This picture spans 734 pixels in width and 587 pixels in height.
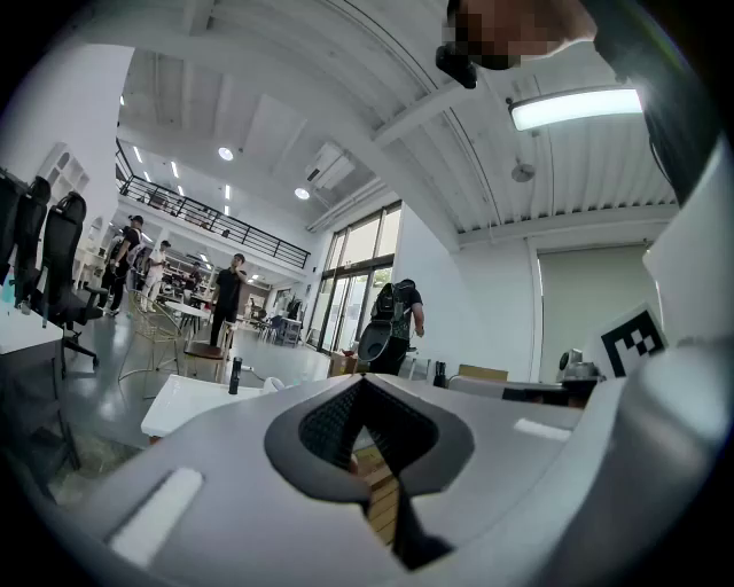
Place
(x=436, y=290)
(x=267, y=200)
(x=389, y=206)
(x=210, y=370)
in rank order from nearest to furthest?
(x=210, y=370) → (x=436, y=290) → (x=389, y=206) → (x=267, y=200)

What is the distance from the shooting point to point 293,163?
14.942ft

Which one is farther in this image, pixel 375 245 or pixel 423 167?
pixel 375 245

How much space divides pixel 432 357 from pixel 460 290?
40.67 inches

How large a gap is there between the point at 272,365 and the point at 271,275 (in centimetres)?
461.1

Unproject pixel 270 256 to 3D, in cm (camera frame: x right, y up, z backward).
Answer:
(-322.9, 118.4, -574.1)

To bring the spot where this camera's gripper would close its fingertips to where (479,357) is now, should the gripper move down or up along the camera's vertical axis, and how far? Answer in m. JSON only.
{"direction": "down", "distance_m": 0.795}

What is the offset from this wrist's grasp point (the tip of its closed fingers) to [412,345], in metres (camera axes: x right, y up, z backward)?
(0.803, -0.832, -2.468)

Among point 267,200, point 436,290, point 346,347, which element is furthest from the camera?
point 267,200

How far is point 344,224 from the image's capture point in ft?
19.67

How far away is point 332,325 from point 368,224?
3.24 metres

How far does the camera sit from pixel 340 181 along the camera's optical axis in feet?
16.59

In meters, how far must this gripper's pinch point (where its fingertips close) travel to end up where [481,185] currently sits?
2.25

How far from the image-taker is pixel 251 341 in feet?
12.58

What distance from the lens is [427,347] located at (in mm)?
2389

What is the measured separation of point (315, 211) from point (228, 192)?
11.444 feet

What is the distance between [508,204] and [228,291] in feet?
12.85

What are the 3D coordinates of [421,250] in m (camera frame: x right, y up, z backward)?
(1.105, 0.705, -2.999)

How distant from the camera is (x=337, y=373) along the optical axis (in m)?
2.52

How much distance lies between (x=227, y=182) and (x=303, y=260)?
413.3 cm

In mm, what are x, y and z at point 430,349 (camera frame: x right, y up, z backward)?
(1020, -873, -2342)

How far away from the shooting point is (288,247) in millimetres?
6374

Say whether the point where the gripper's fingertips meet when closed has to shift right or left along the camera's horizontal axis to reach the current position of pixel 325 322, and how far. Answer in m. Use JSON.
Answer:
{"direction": "left", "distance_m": 1.061}

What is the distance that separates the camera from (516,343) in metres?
1.57

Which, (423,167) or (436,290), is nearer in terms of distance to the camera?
(423,167)

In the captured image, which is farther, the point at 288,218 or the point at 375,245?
the point at 288,218

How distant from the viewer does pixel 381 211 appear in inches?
189.79
